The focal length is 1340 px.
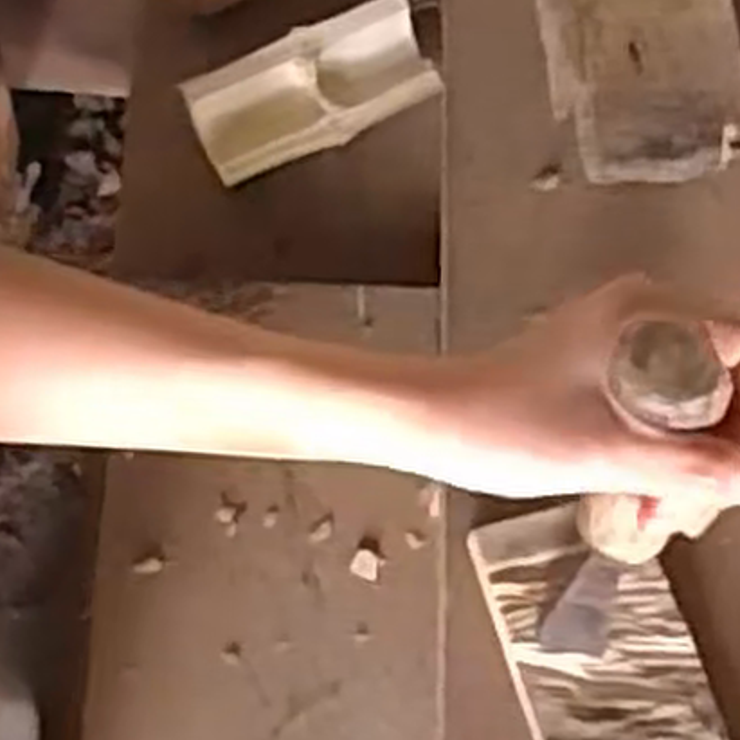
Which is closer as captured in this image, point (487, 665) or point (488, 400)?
point (488, 400)

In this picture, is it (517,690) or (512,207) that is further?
(512,207)

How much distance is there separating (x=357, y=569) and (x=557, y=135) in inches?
9.34

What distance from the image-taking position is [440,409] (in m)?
0.400

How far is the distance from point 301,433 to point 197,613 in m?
0.283

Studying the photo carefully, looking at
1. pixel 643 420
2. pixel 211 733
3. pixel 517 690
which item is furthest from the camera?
pixel 211 733

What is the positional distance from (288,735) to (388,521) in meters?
0.112

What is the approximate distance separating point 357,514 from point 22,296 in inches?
13.16

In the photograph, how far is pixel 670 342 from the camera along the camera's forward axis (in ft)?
1.227

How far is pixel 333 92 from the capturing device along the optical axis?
2.344 feet

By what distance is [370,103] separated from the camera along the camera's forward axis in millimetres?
702

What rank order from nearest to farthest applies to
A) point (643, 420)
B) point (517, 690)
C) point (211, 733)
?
1. point (643, 420)
2. point (517, 690)
3. point (211, 733)

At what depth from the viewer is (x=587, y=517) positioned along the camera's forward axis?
1.484ft

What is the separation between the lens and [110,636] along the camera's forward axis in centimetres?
66.4

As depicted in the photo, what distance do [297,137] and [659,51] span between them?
0.619 feet

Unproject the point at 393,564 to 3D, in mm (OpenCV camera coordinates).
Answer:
(11, 95, 682)

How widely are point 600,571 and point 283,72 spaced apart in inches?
13.22

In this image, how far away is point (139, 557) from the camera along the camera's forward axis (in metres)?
0.675

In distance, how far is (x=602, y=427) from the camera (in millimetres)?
378

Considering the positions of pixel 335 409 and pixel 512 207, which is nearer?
pixel 335 409

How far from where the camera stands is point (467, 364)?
412mm

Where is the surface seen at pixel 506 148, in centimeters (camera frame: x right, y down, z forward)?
(6.9, -11.2, 68.0)

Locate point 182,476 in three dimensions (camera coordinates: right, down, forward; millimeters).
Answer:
(-96, 54, 690)
